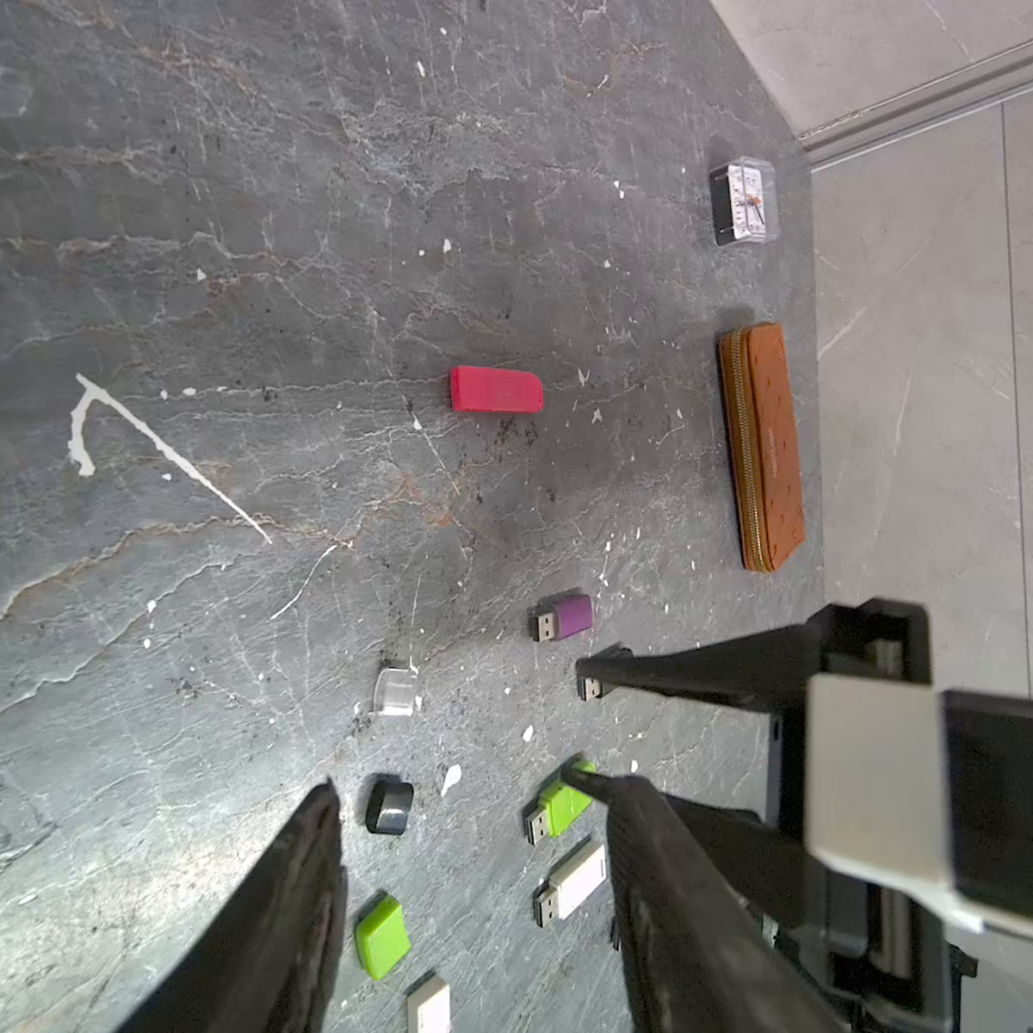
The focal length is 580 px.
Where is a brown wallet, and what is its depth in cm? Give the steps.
Pixel: (760, 417)
Edge pixels: (749, 326), (779, 567)
Span in pixels = sqrt((779 - 749)**2 + (567 - 326)**2) = 243 px
Real span ~ 19.1 cm
Depth = focal length * real span / span in pixels = 580 * 19.1 / 243 = 45.6 cm
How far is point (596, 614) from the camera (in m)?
0.332
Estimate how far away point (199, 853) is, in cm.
17.2
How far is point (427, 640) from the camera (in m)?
0.239
